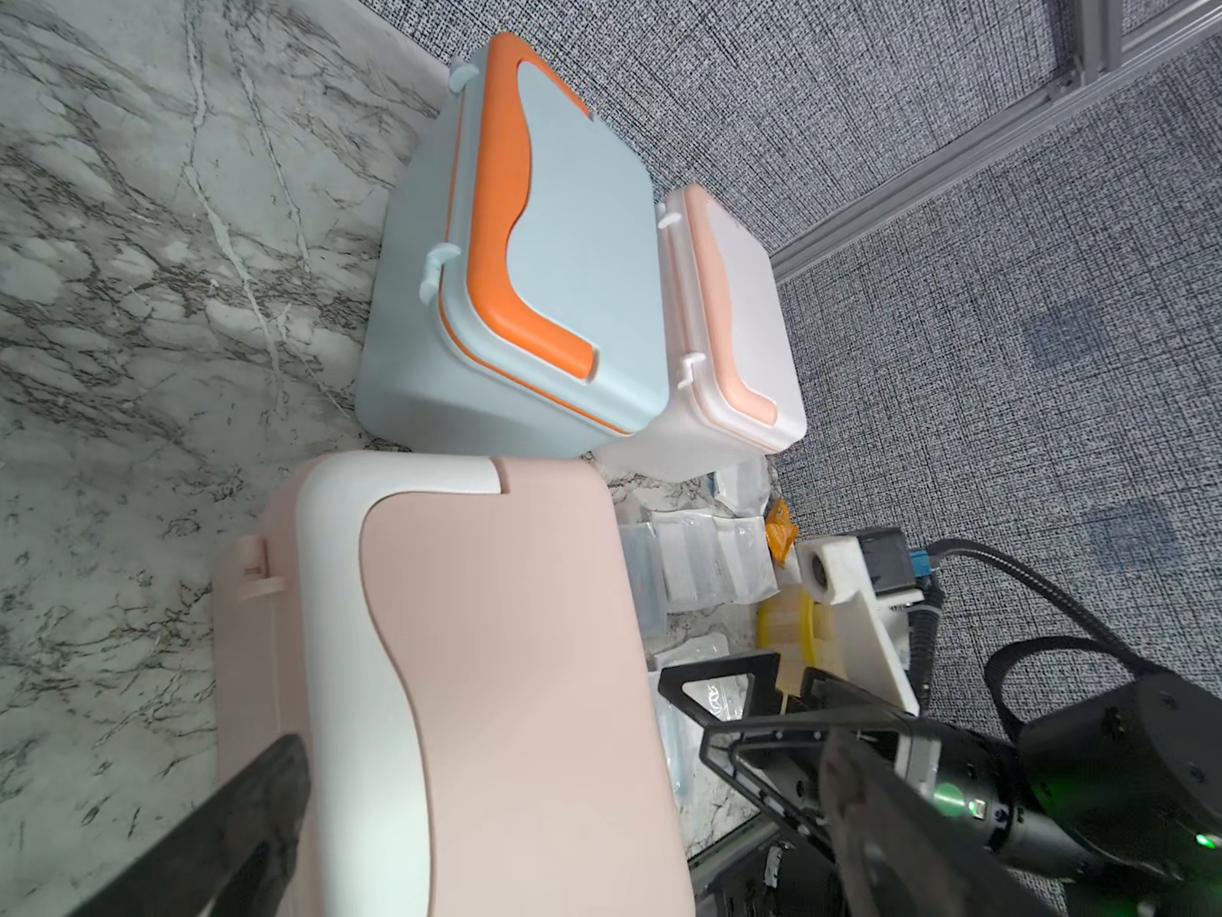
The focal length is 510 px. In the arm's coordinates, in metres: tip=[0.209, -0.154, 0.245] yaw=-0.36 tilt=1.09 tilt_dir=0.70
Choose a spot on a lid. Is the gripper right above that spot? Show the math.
Lid: pixel (551, 313)
Where the gripper would land: (366, 739)
Gap right in the picture: about 0.070 m
Gap up in the picture: about 0.180 m
Picture right, in the arm's axes = (cos(yaw), sin(yaw)) = (cos(-0.36), sin(-0.36)) = (0.936, -0.352)
Picture up, in the arm's axes = (-sin(yaw), cos(yaw)) = (0.352, 0.936)
Move = gap right * picture right + gap up * picture up = 0.070 * (0.936, -0.352) + 0.180 * (0.352, 0.936) = (0.129, 0.144) m
Target = tip + move = (0.209, -0.154) + (0.129, 0.144) = (0.338, -0.010) m
Distance to move = sqrt(0.129^2 + 0.144^2) = 0.193 m
Lined up (within 0.02 m)? 0.193 >= 0.02, so no
